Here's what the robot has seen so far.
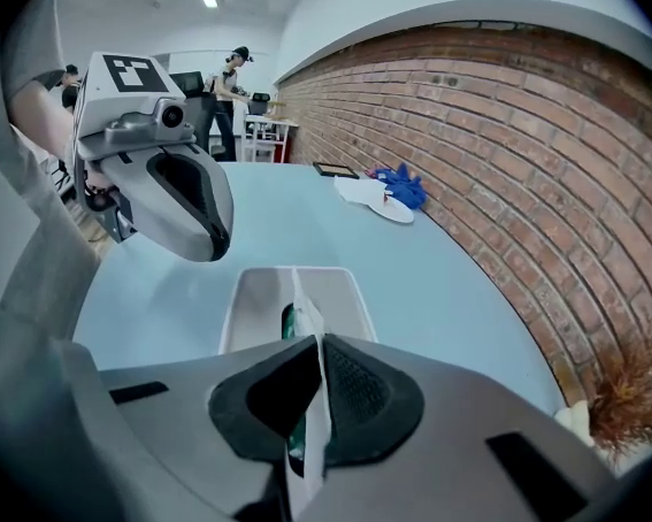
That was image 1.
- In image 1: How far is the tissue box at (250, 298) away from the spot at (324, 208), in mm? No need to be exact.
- 302 millimetres
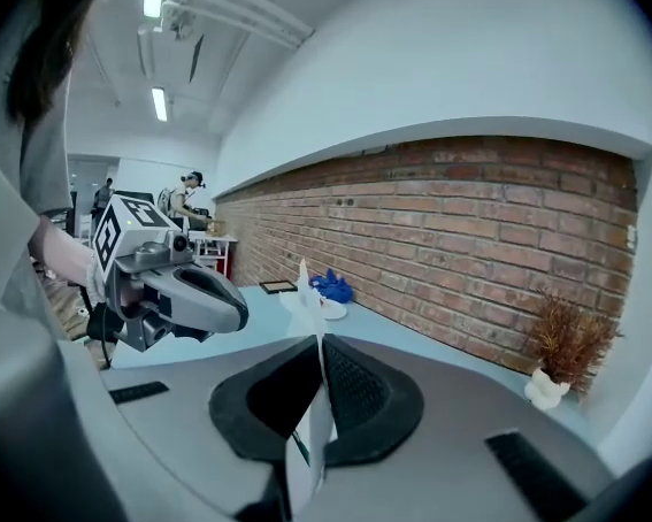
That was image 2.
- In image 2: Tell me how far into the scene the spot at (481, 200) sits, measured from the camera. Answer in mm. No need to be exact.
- 408 millimetres
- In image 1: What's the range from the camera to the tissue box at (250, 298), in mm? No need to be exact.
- 145 millimetres
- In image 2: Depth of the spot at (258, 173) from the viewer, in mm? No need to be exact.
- 1313 millimetres
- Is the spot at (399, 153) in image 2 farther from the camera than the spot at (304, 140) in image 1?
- no
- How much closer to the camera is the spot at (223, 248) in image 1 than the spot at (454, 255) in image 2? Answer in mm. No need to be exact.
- 378 millimetres
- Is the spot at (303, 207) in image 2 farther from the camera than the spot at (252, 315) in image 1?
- yes
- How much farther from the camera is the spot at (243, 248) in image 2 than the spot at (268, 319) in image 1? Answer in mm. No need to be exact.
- 1779 millimetres
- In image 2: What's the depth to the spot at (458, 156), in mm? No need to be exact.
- 439 millimetres
